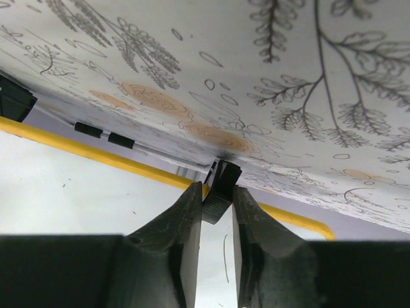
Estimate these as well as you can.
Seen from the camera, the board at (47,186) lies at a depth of 7.3 inches.
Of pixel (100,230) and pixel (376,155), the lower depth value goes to pixel (376,155).
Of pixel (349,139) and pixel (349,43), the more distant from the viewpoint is pixel (349,139).
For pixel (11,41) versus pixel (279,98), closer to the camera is pixel (279,98).
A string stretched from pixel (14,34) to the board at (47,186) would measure 4.7 inches.
